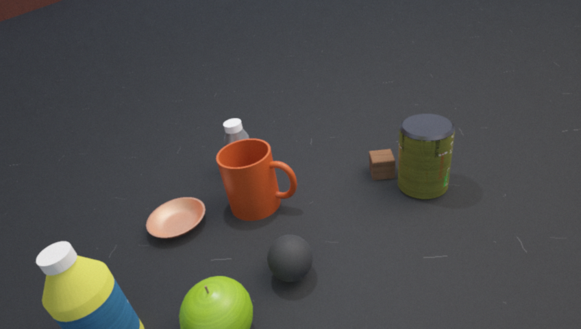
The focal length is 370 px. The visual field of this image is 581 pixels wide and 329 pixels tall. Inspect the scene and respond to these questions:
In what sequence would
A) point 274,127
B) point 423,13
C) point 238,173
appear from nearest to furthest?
point 238,173
point 274,127
point 423,13

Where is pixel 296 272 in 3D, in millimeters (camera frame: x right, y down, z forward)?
(7, 127, 438)

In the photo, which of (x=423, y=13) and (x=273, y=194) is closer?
(x=273, y=194)

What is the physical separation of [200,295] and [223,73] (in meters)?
0.889

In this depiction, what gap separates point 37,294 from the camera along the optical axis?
510 mm

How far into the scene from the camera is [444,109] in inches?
30.55

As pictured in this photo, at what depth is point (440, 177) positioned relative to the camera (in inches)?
20.89

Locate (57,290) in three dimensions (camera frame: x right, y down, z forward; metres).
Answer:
(-0.217, 0.117, 0.347)

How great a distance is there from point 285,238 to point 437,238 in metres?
0.204

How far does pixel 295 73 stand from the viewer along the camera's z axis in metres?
1.069

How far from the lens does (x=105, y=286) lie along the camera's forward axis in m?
0.370

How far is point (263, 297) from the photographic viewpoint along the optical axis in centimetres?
45.4

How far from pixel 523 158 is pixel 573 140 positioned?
10.4 cm

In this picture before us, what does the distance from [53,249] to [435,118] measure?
0.491 meters

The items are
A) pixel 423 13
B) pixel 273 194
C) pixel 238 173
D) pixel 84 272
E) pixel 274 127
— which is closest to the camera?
pixel 84 272

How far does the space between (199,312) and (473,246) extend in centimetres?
34.3

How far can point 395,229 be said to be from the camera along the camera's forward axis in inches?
20.28

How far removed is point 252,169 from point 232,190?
5.1cm

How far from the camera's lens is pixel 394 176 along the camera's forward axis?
0.613 m

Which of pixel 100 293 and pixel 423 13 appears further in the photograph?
pixel 423 13

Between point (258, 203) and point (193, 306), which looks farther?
point (258, 203)

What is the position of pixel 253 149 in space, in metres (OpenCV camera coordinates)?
(-0.059, -0.024, 0.591)

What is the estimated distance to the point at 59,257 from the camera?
0.343 metres
